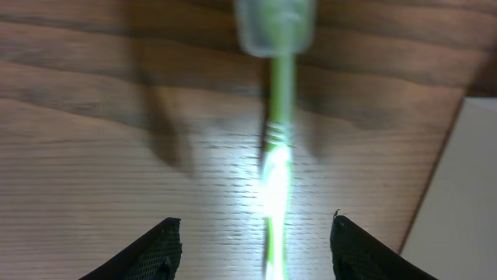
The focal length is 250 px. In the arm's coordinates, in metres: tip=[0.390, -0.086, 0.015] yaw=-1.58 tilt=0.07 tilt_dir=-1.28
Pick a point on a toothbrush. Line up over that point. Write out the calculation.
Toothbrush: pixel (275, 20)
Where the gripper would land: (245, 185)
Offset right in the picture ≈ 0.010 m
Offset up in the picture ≈ 0.072 m
Picture right, in the arm's axes = (cos(yaw), sin(yaw)) = (cos(-1.58), sin(-1.58)) = (-0.009, -1.000)
Picture up, in the arm's axes = (-sin(yaw), cos(yaw)) = (1.000, -0.009)
Move = offset right × picture right + offset up × picture up = 0.010 × (-0.009, -1.000) + 0.072 × (1.000, -0.009) = (0.072, -0.011) m
Goal = tip + move = (0.390, -0.086) + (0.072, -0.011) = (0.462, -0.097) m
Length of the move = √(0.072² + (-0.011)²) = 0.073 m
Lined up before moving (within 0.02 m)? 0.073 ≥ 0.02, so no
